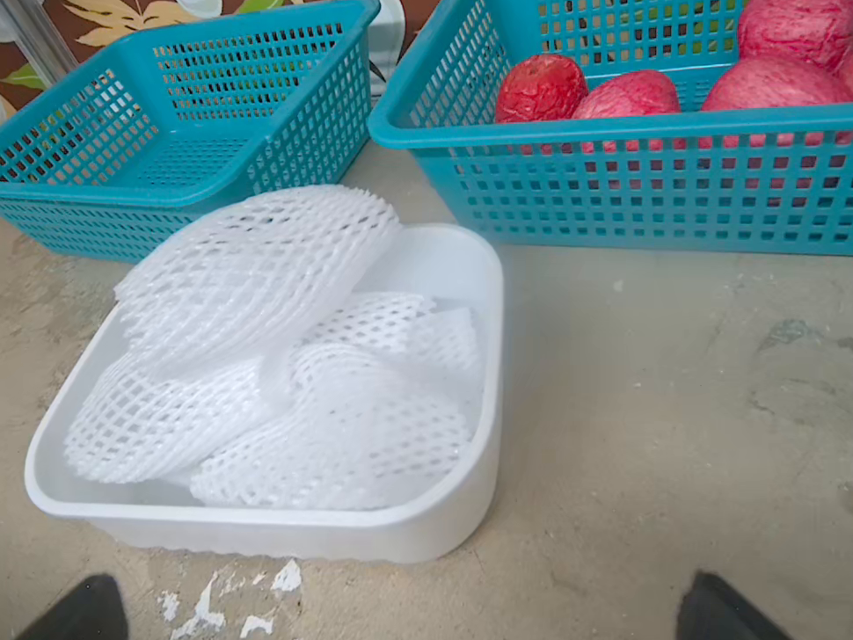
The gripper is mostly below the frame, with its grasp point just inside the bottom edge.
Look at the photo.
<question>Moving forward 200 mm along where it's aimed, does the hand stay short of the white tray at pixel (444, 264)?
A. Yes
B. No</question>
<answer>A</answer>
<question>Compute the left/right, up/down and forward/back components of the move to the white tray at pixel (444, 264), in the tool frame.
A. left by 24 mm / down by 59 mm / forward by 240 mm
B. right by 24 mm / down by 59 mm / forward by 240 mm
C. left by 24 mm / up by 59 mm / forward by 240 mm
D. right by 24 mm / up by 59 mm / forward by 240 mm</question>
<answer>B</answer>
